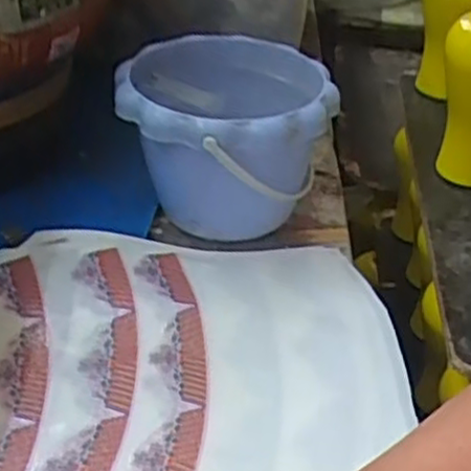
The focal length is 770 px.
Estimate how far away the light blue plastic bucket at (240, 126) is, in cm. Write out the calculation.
Edges: (113, 106), (340, 106)
Physical size ≈ 17.4 cm
Apparent size = 340 - 113 = 227 px
Depth = focal length * physical size / apparent size = 770 * 17.4 / 227 = 59.0 cm
